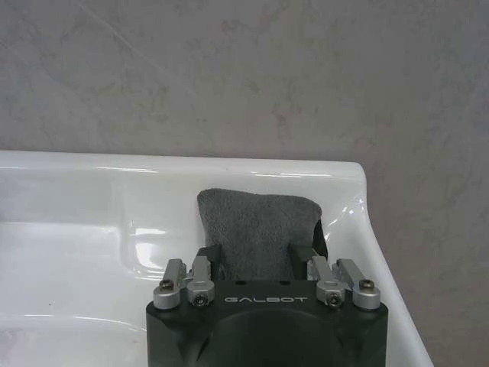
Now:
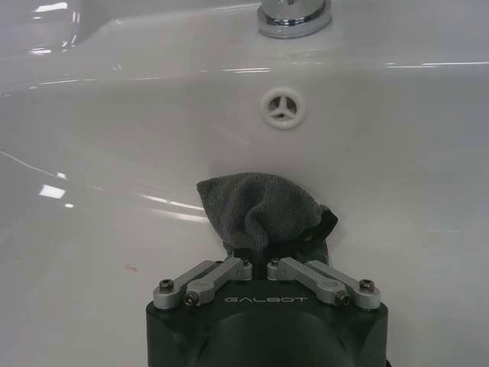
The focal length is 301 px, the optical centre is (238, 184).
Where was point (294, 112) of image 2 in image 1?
out of view
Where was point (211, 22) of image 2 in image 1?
out of view
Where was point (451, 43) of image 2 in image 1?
out of view
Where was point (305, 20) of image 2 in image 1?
out of view
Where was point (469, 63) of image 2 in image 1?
out of view
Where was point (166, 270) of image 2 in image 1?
out of view
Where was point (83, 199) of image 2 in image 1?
out of view
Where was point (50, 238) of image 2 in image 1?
out of view
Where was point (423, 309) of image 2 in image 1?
out of view
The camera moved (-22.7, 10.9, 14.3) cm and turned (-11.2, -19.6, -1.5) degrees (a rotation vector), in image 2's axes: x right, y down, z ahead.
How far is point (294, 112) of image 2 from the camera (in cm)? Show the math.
Same point in image 1: out of view, so can't triangulate
Depth by eye ≈ 19.0 cm
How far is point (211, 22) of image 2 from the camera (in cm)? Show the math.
Same point in image 1: out of view, so can't triangulate
Depth by eye ≈ 23.4 cm
